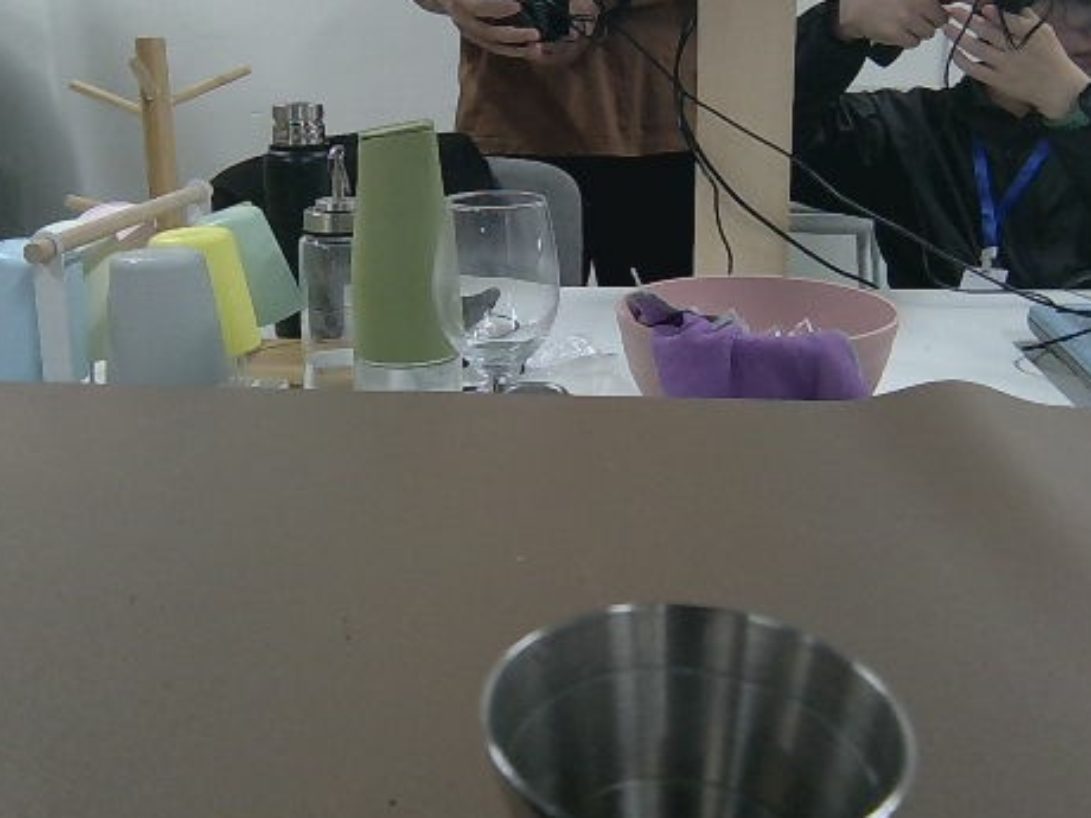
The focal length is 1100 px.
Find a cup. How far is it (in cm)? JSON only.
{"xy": [655, 733], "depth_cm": 14.5}
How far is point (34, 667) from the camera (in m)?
0.34
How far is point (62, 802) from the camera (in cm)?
28.1
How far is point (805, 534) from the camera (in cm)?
41.9
